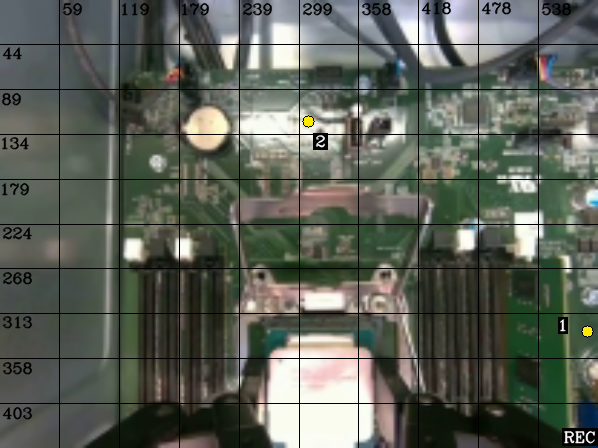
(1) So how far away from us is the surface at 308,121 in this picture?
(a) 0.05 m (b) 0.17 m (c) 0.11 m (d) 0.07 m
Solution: (b) 0.17 m
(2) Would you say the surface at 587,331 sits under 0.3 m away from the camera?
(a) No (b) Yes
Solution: (b) Yes
